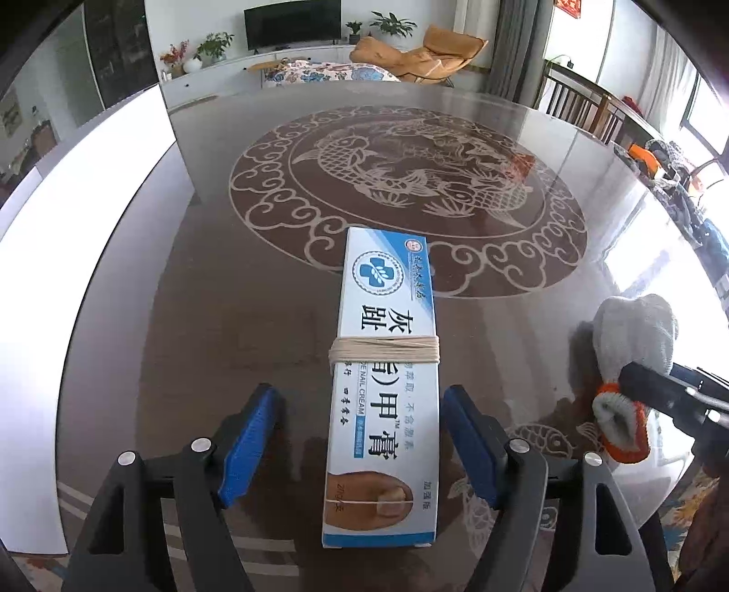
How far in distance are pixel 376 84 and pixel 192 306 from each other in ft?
1.66

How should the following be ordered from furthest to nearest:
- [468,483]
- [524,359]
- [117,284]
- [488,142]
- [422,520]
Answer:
[488,142]
[117,284]
[524,359]
[468,483]
[422,520]

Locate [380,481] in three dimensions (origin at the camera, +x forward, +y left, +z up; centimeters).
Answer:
(8.4, -0.8, -5.6)

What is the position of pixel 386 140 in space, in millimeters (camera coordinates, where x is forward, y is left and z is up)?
(250, -30, 183)

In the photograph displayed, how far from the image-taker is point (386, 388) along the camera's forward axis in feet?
0.33

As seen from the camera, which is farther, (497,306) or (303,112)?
(303,112)

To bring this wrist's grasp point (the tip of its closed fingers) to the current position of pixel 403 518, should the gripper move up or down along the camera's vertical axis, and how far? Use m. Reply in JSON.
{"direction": "down", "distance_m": 0.034}

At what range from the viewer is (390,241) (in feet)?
0.45

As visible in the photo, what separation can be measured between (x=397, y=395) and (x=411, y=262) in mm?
64

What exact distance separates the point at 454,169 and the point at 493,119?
9.76 inches

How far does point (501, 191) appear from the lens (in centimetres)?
21.3

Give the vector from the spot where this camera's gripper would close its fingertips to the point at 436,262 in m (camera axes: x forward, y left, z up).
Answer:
(0.035, -0.049, 0.068)

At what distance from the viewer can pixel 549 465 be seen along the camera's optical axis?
0.203 ft

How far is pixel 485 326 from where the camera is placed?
0.473 feet

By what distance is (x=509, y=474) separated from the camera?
0.06 m

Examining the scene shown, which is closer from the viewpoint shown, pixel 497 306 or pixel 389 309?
pixel 389 309

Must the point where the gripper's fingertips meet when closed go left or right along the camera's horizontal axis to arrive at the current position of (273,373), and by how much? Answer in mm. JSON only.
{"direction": "left", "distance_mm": 40}

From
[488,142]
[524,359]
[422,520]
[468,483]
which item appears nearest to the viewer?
[422,520]

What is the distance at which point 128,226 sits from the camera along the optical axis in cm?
18.8

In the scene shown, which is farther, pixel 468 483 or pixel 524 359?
pixel 524 359

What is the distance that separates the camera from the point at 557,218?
202mm

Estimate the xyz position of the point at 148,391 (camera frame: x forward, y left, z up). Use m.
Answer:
(0.120, 0.115, -0.042)

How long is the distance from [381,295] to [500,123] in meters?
0.42

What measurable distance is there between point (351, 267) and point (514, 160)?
274mm

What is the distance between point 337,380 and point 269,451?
0.163ft

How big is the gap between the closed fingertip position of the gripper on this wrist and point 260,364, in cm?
4.9

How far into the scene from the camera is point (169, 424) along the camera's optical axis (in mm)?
112
